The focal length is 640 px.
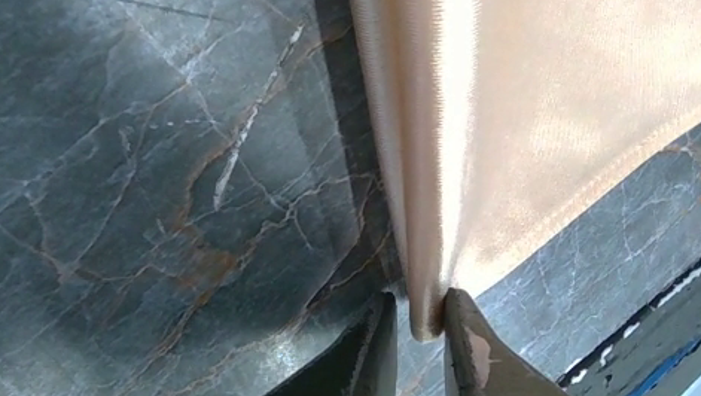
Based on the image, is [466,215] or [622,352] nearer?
[466,215]

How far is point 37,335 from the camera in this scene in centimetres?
10.3

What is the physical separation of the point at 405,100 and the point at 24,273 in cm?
6.6

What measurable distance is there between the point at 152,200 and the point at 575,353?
0.185 m

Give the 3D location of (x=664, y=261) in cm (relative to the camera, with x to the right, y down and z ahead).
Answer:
(12.8, 2.6, 24.8)

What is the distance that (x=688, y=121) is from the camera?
7.72 inches

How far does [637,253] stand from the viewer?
0.745 feet

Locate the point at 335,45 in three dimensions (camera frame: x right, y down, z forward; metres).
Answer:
(-0.002, -0.026, 0.111)

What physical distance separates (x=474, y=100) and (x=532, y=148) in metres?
0.031

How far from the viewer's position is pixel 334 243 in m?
0.132

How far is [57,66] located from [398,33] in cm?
5.2

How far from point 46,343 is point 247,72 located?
0.053 meters

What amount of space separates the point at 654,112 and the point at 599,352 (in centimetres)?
11.4

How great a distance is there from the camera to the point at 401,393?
174 millimetres

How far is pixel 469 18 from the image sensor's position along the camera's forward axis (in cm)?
11.9

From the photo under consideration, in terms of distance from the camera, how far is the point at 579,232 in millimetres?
193

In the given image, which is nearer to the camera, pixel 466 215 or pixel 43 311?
pixel 43 311

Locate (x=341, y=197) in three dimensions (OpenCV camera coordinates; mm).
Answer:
(-1, 0, 128)

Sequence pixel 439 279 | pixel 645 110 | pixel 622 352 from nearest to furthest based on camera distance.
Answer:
pixel 439 279 < pixel 645 110 < pixel 622 352

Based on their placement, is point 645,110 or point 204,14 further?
point 645,110

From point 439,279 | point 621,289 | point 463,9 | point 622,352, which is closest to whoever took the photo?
point 463,9

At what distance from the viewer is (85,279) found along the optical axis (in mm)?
104

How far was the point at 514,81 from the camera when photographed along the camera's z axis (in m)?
0.140
